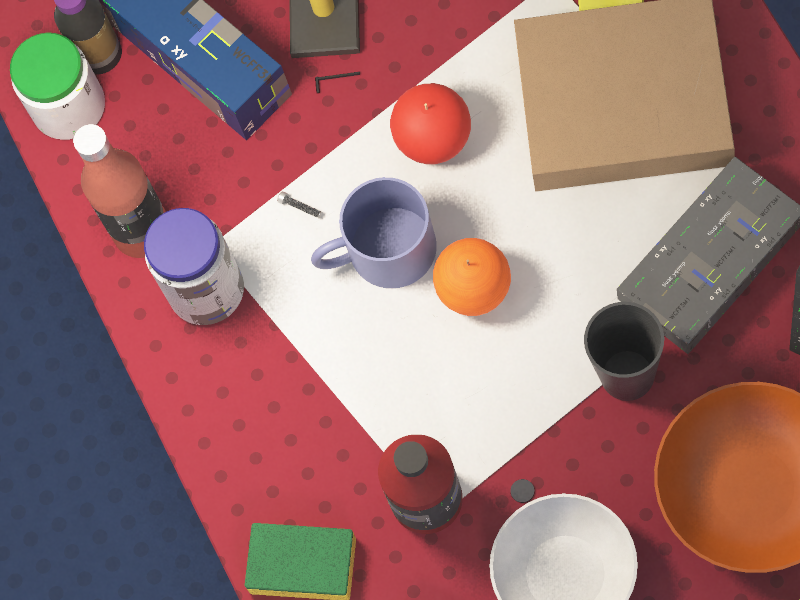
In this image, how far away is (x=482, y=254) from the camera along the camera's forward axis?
2459 mm

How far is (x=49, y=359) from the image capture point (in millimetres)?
3351

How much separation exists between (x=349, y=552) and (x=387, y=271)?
0.274 m

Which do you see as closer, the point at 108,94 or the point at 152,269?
the point at 152,269

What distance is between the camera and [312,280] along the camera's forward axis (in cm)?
254.1

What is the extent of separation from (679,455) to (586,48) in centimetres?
41.9

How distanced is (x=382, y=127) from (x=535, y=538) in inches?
17.85

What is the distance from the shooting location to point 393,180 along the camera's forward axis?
2483mm

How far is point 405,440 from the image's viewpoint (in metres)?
2.361

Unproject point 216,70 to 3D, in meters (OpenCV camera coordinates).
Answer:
(-0.181, -0.227, 2.552)

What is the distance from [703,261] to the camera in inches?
97.19

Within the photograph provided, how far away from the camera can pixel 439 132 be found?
2.506m

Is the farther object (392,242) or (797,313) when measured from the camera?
(392,242)

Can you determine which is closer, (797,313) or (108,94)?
(797,313)

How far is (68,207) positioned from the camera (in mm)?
2599

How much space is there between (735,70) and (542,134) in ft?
0.696

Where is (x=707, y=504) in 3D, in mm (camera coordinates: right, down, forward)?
(288, 191, 2418)

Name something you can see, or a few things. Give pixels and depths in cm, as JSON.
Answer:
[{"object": "jar", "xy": [56, 85], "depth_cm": 253.1}]
